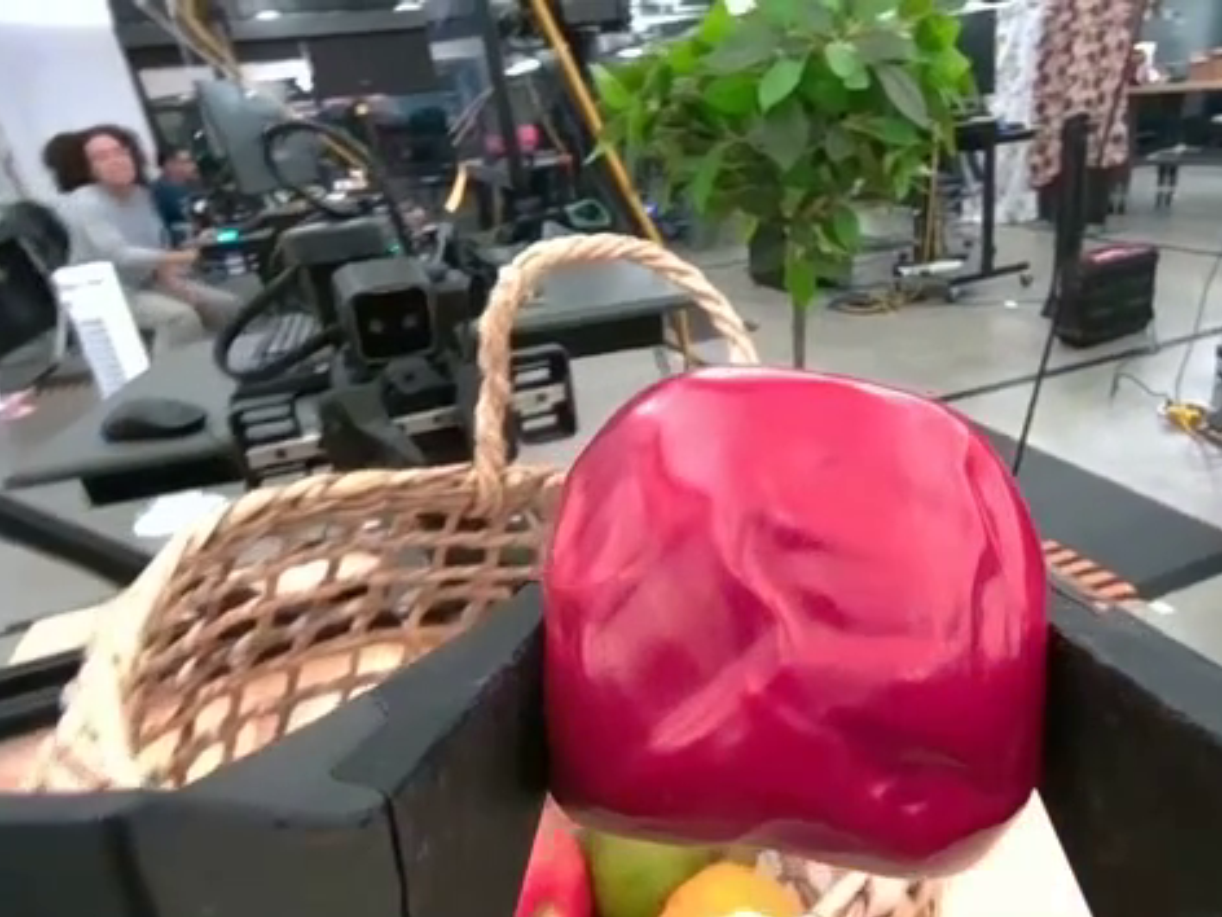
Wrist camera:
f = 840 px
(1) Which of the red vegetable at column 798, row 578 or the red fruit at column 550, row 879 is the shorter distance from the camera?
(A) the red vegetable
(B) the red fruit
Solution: A
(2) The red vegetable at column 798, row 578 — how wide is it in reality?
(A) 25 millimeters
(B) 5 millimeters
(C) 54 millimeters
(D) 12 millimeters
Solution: C
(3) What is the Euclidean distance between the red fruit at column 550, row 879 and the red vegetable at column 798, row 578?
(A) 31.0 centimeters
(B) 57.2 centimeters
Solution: A
